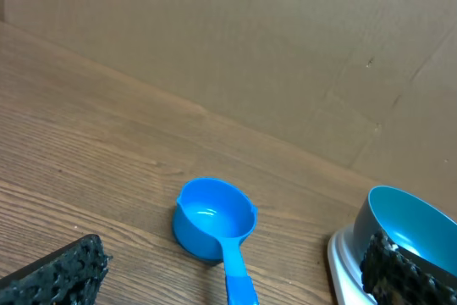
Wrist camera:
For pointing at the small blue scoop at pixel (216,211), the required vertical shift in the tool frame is down.
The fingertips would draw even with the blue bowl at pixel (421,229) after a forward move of 0.227m.
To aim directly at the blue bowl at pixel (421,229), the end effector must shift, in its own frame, down.
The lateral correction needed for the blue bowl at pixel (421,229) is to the right.
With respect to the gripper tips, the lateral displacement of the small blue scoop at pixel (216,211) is 0.029m left.
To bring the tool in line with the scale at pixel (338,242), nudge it right.
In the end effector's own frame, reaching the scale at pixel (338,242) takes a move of 0.128m right, 0.191m down and 0.200m forward.
